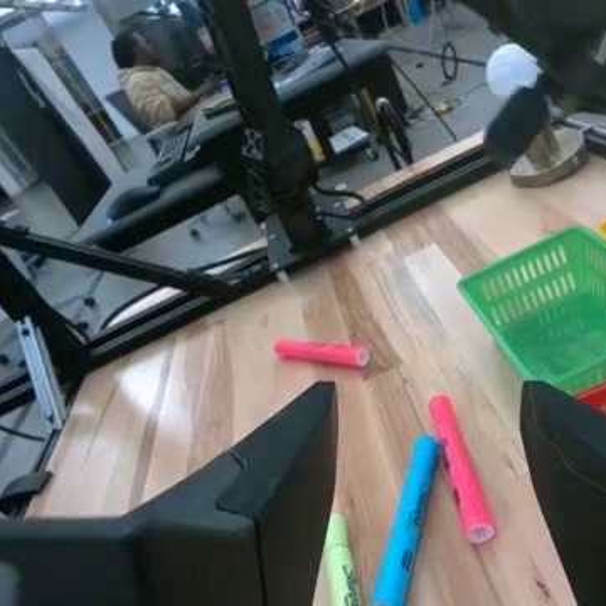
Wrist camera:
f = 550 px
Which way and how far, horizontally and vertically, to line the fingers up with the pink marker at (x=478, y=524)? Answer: Right 4.8 cm, then down 17.3 cm.
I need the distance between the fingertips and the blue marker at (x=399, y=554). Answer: 24.7 cm.
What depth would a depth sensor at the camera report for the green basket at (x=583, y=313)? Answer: 44.3 cm.
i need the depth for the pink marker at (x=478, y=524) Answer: 31.4 cm.
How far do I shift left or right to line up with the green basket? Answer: Right 15.6 cm.
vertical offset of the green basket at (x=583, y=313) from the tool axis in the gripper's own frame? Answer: Down 10.7 cm.
